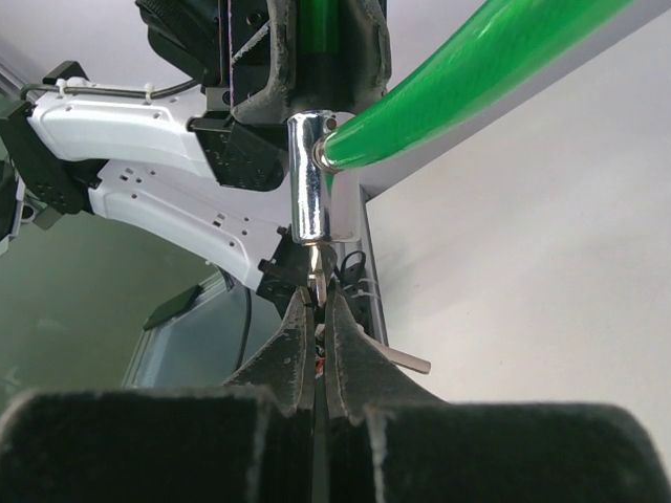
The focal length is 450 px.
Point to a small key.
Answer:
(316, 284)

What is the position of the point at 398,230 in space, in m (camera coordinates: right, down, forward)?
(0.089, -0.030, 0.637)

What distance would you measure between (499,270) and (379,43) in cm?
39.6

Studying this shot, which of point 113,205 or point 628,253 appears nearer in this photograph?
point 628,253

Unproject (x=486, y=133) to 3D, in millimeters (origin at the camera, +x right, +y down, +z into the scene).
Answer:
(218, -170, 653)

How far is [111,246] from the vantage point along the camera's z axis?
119.8cm

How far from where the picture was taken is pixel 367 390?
0.076 metres

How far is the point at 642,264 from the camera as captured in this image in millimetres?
385

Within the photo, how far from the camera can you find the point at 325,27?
0.121 metres

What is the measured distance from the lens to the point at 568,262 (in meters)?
0.431

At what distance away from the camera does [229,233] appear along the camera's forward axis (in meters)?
0.465

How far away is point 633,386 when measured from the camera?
32.9cm

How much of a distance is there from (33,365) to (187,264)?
0.715 meters

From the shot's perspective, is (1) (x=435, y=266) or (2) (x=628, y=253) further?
(1) (x=435, y=266)

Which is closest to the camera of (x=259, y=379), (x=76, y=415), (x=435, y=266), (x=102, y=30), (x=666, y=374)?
(x=76, y=415)

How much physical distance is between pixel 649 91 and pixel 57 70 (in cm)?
61.6

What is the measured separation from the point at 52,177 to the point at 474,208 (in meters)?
0.465

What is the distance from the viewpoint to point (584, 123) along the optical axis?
1.772ft
